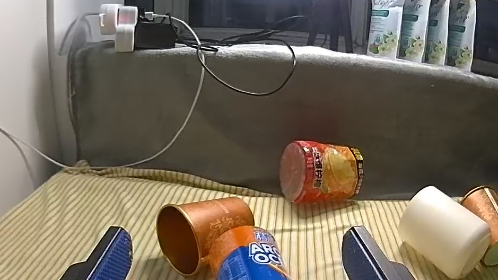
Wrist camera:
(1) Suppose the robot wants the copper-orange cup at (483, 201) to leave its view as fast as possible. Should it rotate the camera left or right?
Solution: left
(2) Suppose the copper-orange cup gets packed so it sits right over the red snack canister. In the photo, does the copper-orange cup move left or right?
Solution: left
